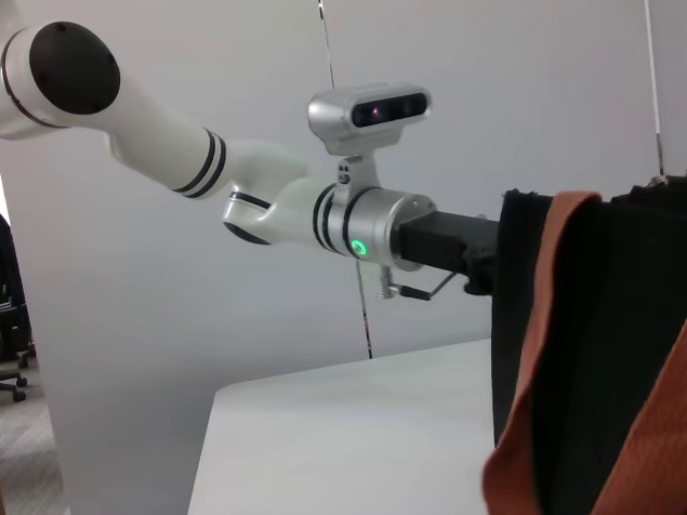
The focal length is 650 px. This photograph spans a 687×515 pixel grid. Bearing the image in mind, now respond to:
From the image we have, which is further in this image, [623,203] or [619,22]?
[619,22]

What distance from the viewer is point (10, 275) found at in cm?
327.7

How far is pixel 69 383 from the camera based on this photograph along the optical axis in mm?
769

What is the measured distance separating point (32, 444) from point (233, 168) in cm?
248.5

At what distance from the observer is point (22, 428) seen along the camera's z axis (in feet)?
9.157

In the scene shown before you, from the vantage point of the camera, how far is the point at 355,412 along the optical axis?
25.24 inches

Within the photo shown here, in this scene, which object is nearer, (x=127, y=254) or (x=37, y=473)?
(x=127, y=254)

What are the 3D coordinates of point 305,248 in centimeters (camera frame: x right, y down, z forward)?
(-4.6, -1.1, 78.8)

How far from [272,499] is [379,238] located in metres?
0.214

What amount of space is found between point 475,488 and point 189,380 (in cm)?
41.8

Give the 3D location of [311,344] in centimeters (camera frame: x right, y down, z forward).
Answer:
(-4.0, 10.7, 80.4)

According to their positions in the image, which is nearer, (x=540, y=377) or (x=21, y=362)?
(x=540, y=377)

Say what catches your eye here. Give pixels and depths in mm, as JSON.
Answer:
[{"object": "bag", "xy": [603, 324], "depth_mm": 298}]

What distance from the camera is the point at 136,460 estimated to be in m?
0.787

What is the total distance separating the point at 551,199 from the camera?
0.332 meters

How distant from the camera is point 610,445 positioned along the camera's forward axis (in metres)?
0.296

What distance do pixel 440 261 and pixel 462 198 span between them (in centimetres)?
38.0

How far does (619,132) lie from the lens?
32.59 inches
